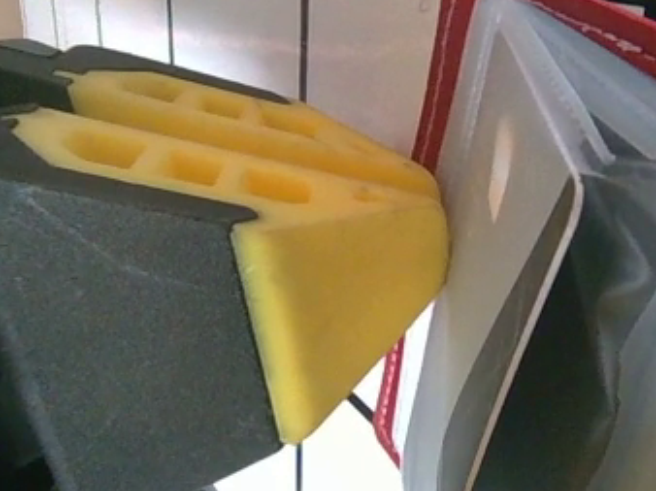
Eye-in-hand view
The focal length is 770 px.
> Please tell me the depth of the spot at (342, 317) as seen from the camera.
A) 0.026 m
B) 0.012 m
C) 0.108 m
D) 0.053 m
C
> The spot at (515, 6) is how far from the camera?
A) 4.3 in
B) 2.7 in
A
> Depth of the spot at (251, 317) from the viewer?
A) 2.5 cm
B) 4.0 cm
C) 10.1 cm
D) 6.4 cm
C
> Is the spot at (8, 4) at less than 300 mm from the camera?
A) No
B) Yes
A
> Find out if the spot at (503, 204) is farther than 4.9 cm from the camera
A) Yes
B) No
A
